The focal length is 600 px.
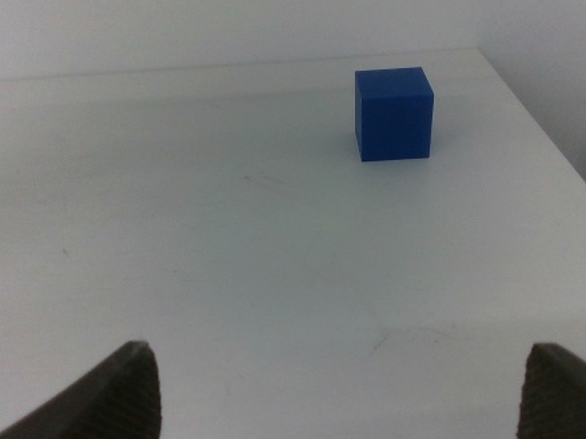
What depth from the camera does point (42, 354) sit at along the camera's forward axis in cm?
31.0

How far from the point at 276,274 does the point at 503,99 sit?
0.292m

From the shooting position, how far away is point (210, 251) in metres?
0.372

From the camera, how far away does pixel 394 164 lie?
1.456ft

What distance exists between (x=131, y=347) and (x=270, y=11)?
0.540m

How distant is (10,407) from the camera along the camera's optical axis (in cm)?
28.4

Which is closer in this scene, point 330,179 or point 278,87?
point 330,179

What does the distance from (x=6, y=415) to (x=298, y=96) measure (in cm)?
36.8

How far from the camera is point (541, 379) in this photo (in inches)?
4.25

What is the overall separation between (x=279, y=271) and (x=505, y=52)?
0.415 m

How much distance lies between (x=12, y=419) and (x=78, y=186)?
20.6 centimetres

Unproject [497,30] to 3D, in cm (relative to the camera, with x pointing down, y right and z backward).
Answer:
(-19.3, 20.8, -61.7)

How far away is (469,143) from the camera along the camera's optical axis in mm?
463

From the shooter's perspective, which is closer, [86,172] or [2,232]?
[2,232]

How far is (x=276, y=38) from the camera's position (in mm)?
616

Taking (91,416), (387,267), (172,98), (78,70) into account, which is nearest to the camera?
(91,416)

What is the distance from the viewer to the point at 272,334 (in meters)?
0.311

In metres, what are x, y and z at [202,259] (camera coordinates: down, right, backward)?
(0.024, -0.055, -0.366)

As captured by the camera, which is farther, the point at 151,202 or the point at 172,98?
the point at 172,98

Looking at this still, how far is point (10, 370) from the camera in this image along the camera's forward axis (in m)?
0.303

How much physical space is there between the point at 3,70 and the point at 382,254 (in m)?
0.477

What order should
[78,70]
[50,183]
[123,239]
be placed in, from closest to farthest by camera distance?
[123,239] → [50,183] → [78,70]

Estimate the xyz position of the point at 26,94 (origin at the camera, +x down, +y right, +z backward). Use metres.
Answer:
(-0.123, -0.261, -0.598)
